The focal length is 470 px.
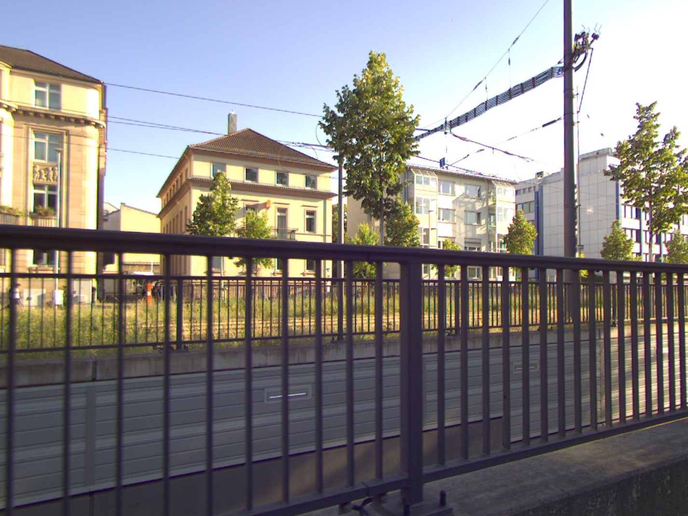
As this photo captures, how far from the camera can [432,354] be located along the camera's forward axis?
326 inches

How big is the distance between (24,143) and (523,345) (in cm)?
3820

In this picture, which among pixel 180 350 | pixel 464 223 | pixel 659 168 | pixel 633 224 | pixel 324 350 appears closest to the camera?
pixel 180 350

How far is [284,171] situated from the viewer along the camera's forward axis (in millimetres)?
44205

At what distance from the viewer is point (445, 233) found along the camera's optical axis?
151ft

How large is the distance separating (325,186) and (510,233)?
2009cm

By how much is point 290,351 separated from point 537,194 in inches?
3136

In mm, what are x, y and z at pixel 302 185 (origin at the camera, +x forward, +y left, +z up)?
(44654, 3857, 6494)

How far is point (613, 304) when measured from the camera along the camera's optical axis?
2497mm

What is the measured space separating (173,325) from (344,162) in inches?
190

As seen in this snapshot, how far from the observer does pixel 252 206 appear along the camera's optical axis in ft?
140

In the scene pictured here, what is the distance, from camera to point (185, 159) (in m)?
42.6

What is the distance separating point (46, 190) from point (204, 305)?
95.2ft

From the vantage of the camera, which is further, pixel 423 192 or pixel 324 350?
pixel 423 192

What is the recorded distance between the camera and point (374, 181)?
967 cm

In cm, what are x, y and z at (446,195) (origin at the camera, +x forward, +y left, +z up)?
(5266, -1151, 671)

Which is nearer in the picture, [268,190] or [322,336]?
[322,336]

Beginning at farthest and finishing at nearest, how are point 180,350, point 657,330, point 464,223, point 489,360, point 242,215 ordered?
point 464,223
point 242,215
point 489,360
point 180,350
point 657,330

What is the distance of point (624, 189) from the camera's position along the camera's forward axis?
583 inches

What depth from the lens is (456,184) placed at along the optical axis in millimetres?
53395

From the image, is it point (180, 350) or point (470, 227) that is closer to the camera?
point (180, 350)

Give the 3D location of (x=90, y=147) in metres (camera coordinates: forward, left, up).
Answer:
(37.59, 19.31, 8.10)

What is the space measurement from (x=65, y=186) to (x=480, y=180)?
41.3 metres
